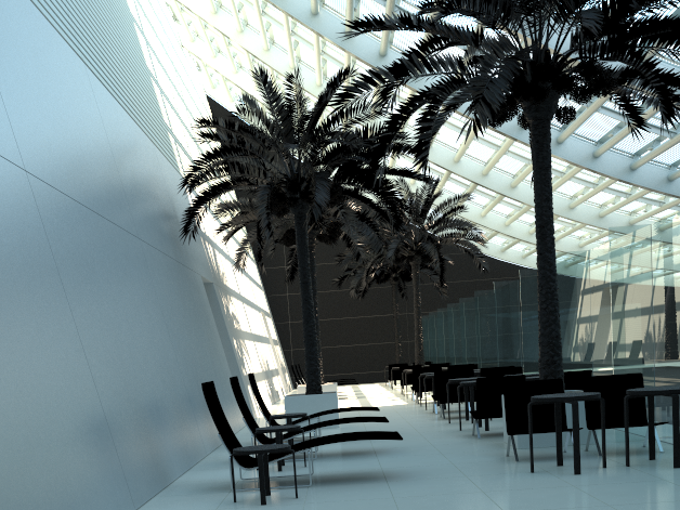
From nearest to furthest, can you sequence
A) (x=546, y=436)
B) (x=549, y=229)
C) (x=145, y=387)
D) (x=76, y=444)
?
(x=76, y=444)
(x=145, y=387)
(x=546, y=436)
(x=549, y=229)

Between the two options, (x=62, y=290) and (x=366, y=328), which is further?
(x=366, y=328)

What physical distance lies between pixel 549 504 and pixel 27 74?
6.88 metres

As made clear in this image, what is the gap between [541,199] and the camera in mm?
12631

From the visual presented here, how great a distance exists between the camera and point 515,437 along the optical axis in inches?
468

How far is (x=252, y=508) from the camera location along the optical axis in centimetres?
834

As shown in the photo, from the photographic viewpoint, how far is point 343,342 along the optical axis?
140ft

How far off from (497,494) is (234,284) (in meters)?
20.2

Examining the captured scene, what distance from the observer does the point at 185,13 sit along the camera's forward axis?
113ft

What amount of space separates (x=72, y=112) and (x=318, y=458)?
17.3ft

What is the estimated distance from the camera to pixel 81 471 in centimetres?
741

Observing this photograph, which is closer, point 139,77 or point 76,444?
point 76,444

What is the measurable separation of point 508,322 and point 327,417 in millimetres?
5085

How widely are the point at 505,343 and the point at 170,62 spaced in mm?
14638

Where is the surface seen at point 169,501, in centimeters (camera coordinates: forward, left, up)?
(910, 170, -241)

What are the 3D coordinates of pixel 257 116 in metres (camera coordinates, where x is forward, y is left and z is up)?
(17.13, 1.43, 2.29)

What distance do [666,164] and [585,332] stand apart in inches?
439

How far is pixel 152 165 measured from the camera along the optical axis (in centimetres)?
1801

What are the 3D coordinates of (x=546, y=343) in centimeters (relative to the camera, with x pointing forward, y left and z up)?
(1238, -267, -114)

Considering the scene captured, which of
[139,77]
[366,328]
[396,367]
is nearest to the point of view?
[139,77]

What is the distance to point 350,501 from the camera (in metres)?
8.36

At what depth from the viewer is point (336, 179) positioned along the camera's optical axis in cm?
1826

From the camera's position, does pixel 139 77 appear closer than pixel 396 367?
Yes
